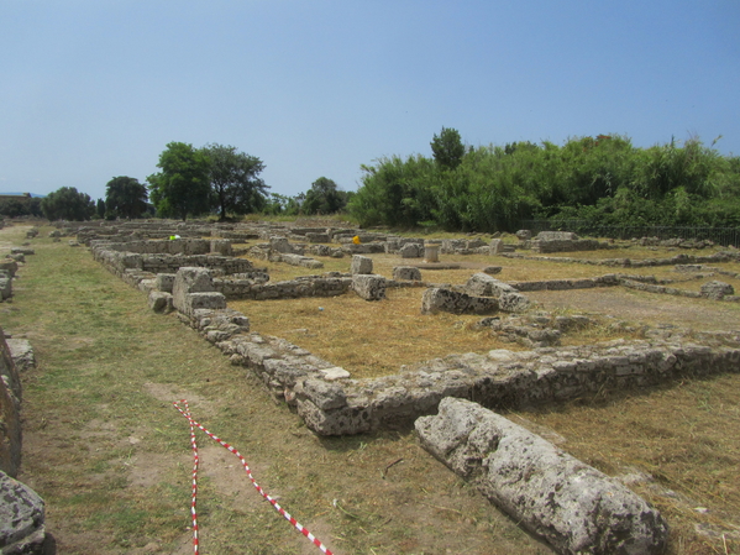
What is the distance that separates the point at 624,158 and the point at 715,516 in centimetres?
3015

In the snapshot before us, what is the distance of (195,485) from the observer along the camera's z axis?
3.45 meters

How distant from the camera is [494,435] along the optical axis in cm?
346

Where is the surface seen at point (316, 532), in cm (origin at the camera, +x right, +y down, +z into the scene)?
(-30, 146, 298)

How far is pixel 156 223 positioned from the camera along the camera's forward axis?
147ft

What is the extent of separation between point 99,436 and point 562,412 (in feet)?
13.1

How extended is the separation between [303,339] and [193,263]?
32.7ft

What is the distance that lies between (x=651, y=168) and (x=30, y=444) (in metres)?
30.4

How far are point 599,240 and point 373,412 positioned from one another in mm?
24425

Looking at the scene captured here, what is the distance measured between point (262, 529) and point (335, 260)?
18.1m

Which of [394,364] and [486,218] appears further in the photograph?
[486,218]

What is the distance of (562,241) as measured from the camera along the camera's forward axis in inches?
929

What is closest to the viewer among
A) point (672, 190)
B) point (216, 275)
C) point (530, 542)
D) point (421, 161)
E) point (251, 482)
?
point (530, 542)

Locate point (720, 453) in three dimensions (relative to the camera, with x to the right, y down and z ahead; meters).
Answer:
(2.72, 1.36, 4.03)

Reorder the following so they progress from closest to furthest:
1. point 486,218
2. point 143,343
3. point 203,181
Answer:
point 143,343 < point 486,218 < point 203,181

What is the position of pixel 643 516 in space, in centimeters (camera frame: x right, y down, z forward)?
(139, 121, 264)

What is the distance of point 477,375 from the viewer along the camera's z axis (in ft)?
15.9

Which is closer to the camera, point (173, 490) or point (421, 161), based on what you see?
point (173, 490)

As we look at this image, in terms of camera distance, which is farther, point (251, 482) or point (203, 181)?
point (203, 181)

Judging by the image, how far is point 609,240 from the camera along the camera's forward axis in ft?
83.9

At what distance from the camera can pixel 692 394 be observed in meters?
5.41

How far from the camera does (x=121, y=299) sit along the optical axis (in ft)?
34.5

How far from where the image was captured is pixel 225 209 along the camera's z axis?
55.4m
